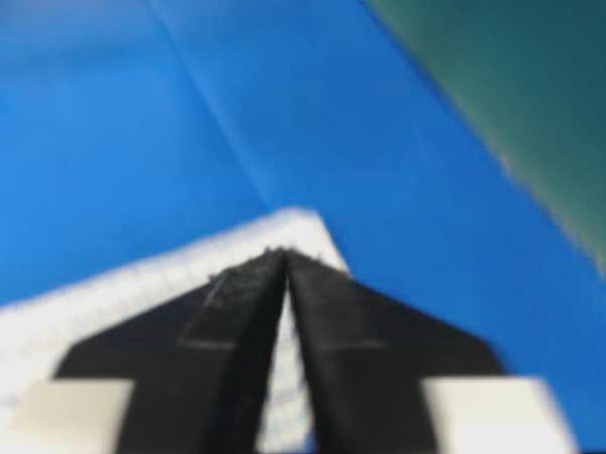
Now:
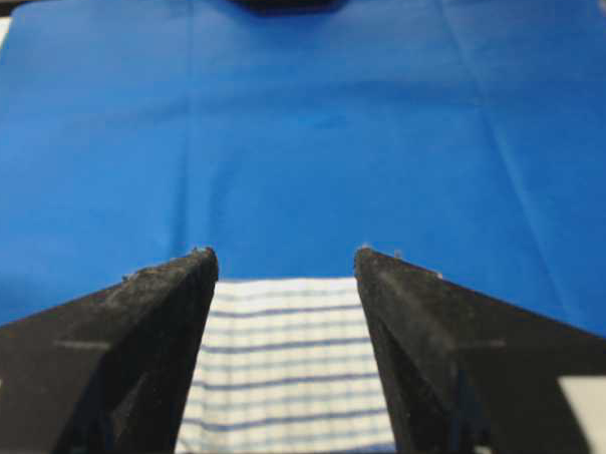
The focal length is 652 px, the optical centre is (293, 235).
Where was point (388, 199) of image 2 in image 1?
[89, 202]
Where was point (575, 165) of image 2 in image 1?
[301, 97]
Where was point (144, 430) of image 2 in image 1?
on the gripper
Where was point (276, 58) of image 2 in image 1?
out of view
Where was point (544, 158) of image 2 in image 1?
[265, 98]
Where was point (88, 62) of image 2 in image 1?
out of view
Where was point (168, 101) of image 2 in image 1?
out of view
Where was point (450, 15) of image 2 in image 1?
out of view
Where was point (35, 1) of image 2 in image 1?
out of view
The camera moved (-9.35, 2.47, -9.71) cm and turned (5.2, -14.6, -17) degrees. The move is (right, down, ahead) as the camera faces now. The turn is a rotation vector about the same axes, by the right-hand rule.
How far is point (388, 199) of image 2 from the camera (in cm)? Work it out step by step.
Match in image 1: (89, 202)
Lens distortion: small
Without the rotation = (89, 202) rotated by (-5.2, 14.6, 17) degrees = (269, 229)
Shift in x = 269 - 388 = -119 px
Pixels from centre = 269 - 293 = -24 px
Depth = (focal length * move right - pixels from centre * move ahead) / shift = (652 * (-9.35) - (-24) * (-9.71)) / (-119) = (-6096.2 - 233.04) / (-119) = -6329.24 / (-119) = 53.2 cm
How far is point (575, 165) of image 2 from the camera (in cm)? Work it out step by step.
Match in image 1: (301, 97)
Lens distortion: small
Without the rotation = (301, 97) rotated by (-5.2, 14.6, 17) degrees = (501, 186)
Shift in x = 501 - 575 = -74 px
Pixels from centre = 501 - 293 = 208 px
Depth = (focal length * move right - pixels from centre * move ahead) / shift = (652 * (-9.35) - 208 * (-9.71)) / (-74) = (-6096.2 - (-2019.68)) / (-74) = -4076.52 / (-74) = 55.1 cm
